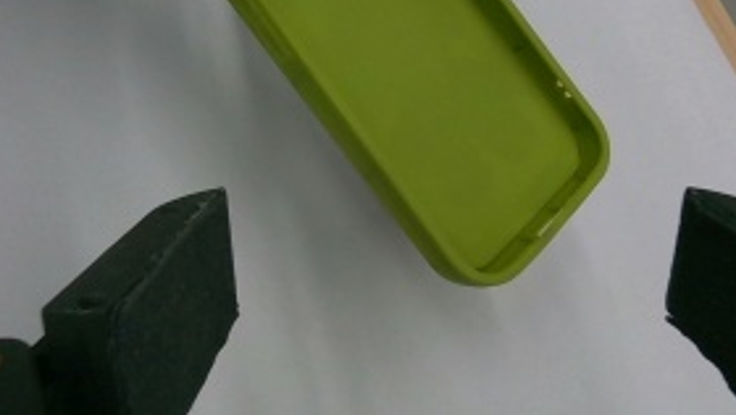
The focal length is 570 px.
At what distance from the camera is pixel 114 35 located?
0.204m

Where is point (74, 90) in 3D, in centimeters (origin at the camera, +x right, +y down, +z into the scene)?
(-9.6, -3.9, 19.1)

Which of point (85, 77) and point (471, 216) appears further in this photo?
point (85, 77)

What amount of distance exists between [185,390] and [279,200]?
4.94 inches

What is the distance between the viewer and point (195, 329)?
8.4 cm

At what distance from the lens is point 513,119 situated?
183mm

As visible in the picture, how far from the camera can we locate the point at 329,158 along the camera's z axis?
219 mm

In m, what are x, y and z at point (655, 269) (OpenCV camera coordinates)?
(0.141, 0.030, 0.271)

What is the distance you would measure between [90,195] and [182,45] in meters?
0.067

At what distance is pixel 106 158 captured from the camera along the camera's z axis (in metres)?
0.186

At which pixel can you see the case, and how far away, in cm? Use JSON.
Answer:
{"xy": [427, 82], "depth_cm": 17.4}

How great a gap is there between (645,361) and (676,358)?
21 millimetres

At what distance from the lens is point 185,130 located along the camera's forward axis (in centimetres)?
20.0

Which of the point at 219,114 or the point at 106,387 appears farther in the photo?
the point at 219,114

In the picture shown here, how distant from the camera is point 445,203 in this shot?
168 millimetres

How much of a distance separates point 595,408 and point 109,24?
23.3cm

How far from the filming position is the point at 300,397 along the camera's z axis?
179mm

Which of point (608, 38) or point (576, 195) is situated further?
point (608, 38)
